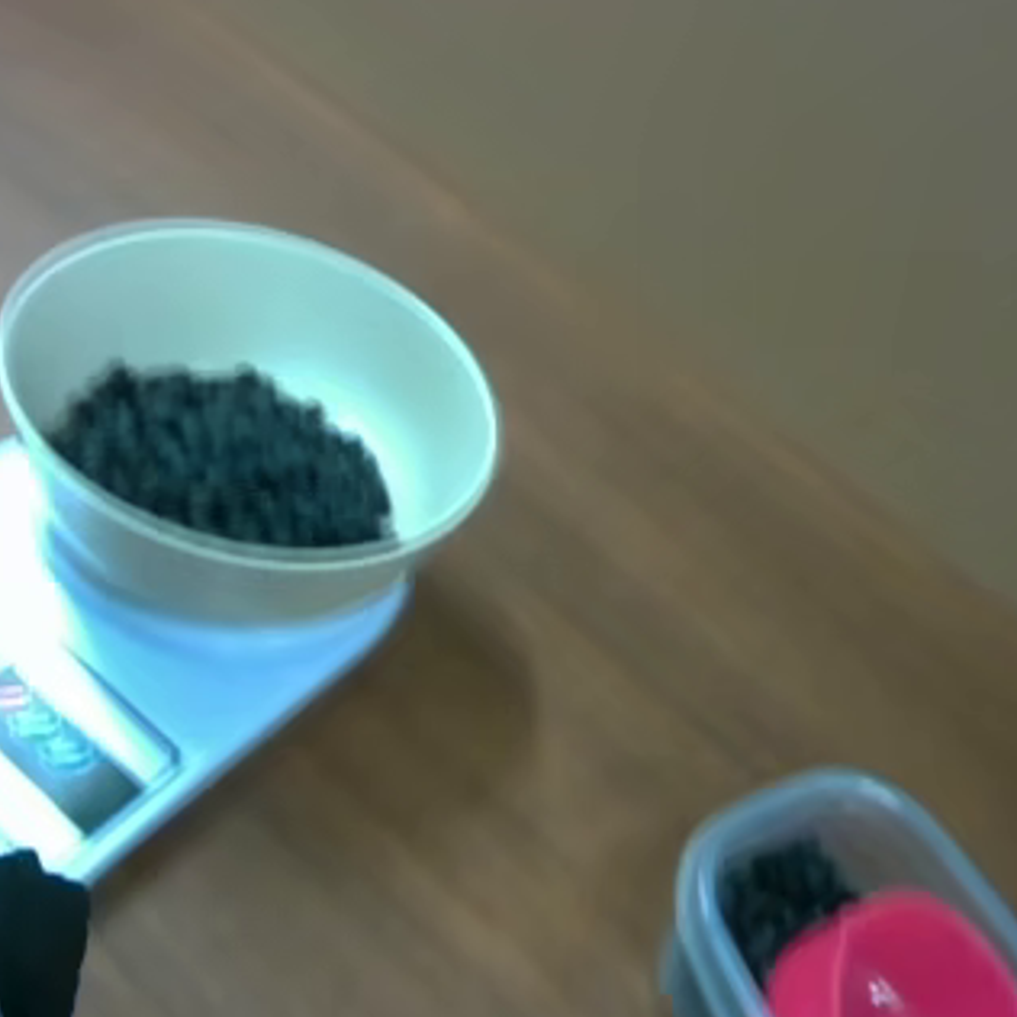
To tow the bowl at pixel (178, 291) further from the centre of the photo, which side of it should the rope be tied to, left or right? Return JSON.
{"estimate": "left"}
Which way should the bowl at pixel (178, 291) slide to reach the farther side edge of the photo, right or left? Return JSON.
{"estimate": "right"}
